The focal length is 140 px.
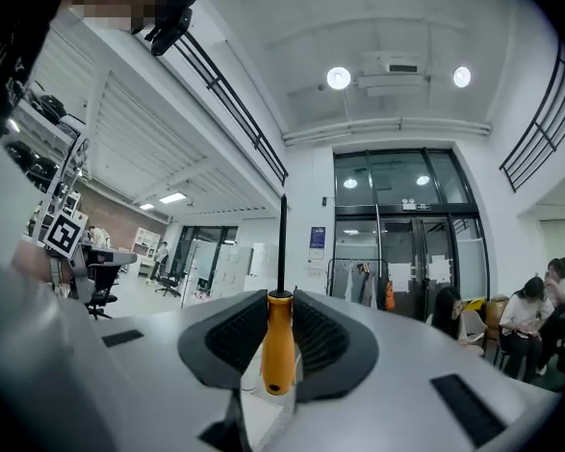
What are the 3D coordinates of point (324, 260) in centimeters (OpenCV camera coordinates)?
(80.0, 64.9, 266.4)

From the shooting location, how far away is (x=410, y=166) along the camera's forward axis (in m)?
2.81

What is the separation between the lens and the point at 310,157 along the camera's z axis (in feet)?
12.14

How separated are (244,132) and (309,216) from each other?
82.13 inches

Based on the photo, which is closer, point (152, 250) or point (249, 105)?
point (249, 105)

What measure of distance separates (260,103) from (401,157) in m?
3.83

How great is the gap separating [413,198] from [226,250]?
4367 mm

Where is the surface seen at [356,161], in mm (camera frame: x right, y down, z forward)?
(1978, -1720, 3435)

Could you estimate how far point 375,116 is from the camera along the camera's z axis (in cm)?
305.0

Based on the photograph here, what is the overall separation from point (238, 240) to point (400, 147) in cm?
495.8

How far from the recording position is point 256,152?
2049 mm

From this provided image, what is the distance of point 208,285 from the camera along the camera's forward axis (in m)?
3.94

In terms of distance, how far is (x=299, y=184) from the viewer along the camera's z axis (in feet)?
11.51

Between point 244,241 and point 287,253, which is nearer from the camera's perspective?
point 287,253

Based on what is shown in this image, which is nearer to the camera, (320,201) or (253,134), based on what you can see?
(253,134)

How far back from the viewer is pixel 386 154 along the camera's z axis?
3.17 metres

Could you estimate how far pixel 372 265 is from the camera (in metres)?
2.43
